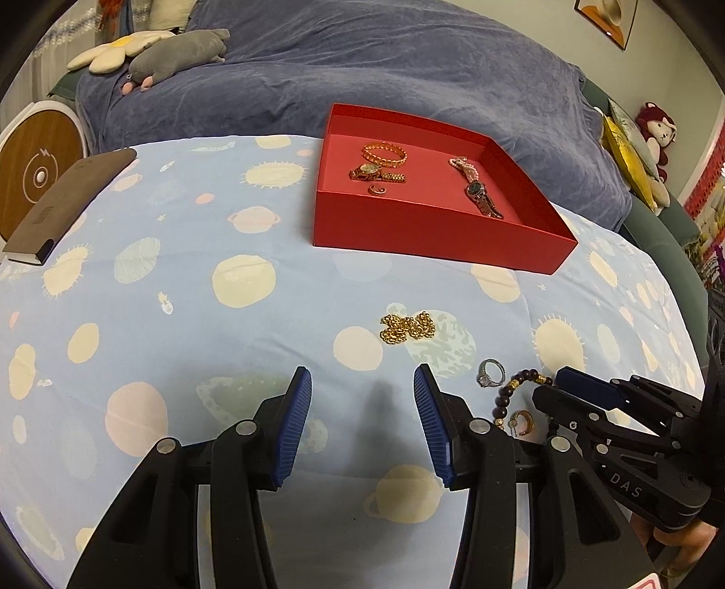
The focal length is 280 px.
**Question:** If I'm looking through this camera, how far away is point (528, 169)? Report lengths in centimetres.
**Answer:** Close to 70.4 centimetres.

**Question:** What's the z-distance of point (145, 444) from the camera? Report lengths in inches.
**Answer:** I'd estimate 4.0 inches.

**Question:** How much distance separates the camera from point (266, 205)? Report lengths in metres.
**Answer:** Close to 0.224 metres.

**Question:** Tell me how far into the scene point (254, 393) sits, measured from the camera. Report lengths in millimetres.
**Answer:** 136 millimetres, roughly.

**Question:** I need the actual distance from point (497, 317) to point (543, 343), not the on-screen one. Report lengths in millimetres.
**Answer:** approx 48 millimetres

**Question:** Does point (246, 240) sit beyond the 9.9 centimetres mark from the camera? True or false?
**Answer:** true

